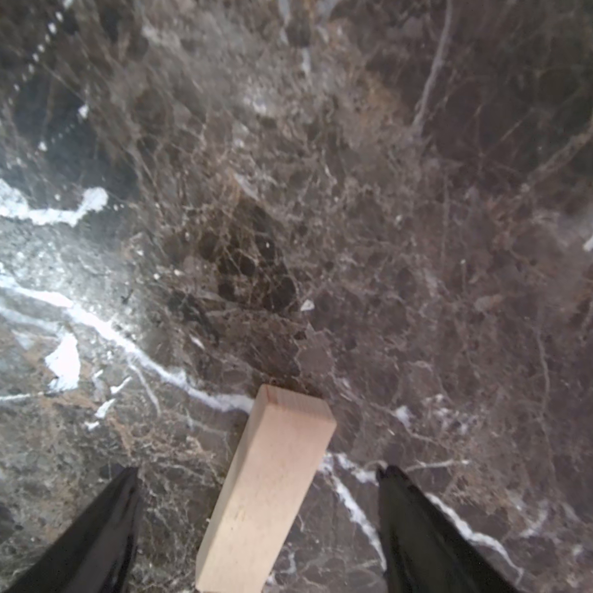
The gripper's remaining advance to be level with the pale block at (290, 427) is 2.7 cm.
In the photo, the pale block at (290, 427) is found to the right of the gripper.
